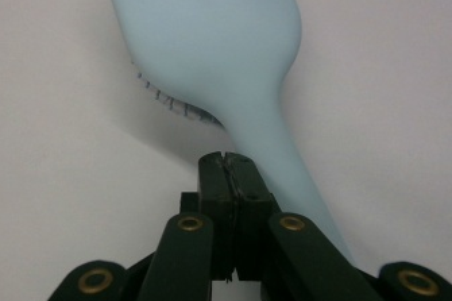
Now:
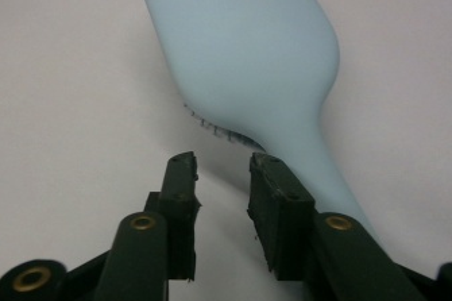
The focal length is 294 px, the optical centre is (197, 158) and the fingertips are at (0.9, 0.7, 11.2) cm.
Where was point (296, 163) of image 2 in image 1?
[255, 141]
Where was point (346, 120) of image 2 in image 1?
[305, 99]
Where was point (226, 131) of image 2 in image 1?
[183, 105]
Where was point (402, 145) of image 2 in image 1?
[357, 124]
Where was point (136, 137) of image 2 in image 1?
[87, 111]
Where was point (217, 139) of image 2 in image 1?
[175, 115]
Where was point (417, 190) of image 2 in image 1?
[369, 169]
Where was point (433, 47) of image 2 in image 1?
[390, 28]
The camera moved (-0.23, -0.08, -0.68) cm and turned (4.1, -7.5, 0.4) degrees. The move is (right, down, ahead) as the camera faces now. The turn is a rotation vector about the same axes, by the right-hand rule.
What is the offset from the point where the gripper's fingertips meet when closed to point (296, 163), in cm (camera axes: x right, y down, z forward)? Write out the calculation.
Match in image 1: (255, 141)
Lens distortion: small
With the camera's turn undone = (255, 141) rotated by (-4.1, 7.5, -0.4) degrees = (296, 161)
Shift in y = 161 - 163 = -2 px, too small to triangulate
Depth by eye ≈ 10.5 cm
Right of the camera = (x - centre x) × depth / focal length = (296 - 197) × 10.5 / 294 = 3.5 cm
Down from the camera = (y - centre y) × depth / focal length = (163 - 158) × 10.5 / 294 = 0.2 cm
Offset = (right, down, depth) - fingertips = (3.5, 0.2, 10.5) - (0.9, 0.7, 11.2) = (2.6, -0.5, -0.7) cm
Would closing now pinch that exact spot? maybe
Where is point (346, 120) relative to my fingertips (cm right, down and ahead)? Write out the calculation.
Match in image 1: (305, 99)
Lens distortion: small
With the camera's turn undone = (305, 99) rotated by (-4.1, 7.5, -0.4) degrees = (349, 117)
Shift in x = 349 - 346 = 3 px, too small to triangulate
Depth by eye ≈ 14.0 cm
Right of the camera = (x - centre x) × depth / focal length = (346 - 197) × 14.0 / 294 = 7.1 cm
Down from the camera = (y - centre y) × depth / focal length = (120 - 158) × 14.0 / 294 = -1.8 cm
Offset = (right, down, depth) - fingertips = (7.1, -1.8, 14.0) - (0.9, 0.7, 11.2) = (6.2, -2.5, 2.8) cm
Would closing now pinch that exact spot? no
